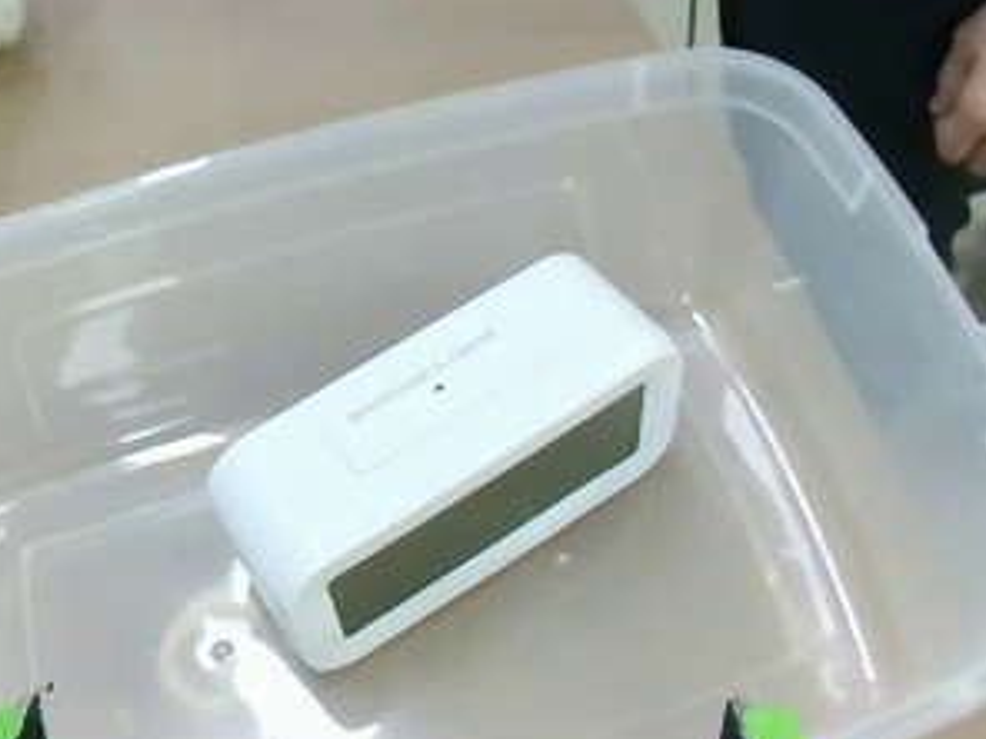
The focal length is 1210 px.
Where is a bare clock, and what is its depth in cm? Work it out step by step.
Pixel: (451, 451)
Edges: (250, 578), (664, 329)
Apparent size = sqrt((664 - 250)^2 + (578 - 329)^2) = 483 px
True size: about 13.4 cm
Distance = focal length * true size / apparent size = 1210 * 13.4 / 483 = 33.6 cm
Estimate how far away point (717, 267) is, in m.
0.396
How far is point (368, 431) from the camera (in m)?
0.326
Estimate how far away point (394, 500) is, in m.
0.315
